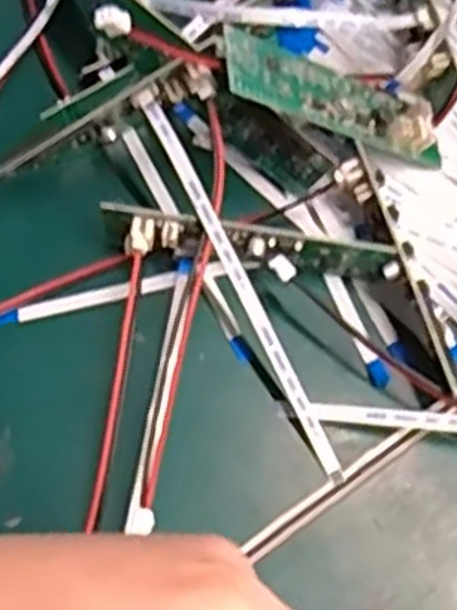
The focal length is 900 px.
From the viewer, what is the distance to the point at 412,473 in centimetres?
25.0

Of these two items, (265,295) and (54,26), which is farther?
(54,26)

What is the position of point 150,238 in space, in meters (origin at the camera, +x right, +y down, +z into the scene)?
(-0.022, -0.019, 0.255)

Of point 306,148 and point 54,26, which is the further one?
point 54,26

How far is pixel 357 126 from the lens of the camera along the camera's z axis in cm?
26.4

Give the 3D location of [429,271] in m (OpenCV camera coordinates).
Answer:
(0.060, -0.010, 0.274)

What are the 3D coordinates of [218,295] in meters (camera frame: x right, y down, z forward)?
(-0.003, -0.003, 0.268)

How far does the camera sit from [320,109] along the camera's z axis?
0.256 m

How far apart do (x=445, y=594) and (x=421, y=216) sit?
0.110m

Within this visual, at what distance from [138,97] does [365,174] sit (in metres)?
0.071

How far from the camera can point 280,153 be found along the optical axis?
0.271m

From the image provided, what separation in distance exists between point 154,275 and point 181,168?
0.037m

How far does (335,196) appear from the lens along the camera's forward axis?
27.8 cm

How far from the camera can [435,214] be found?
28.1cm

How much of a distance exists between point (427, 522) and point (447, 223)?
9.0 centimetres

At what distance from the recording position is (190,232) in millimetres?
257

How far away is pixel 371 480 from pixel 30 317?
0.109 meters

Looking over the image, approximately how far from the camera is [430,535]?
0.245 m

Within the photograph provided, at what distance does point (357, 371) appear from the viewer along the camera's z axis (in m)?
0.264

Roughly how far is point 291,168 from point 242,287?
0.046 meters
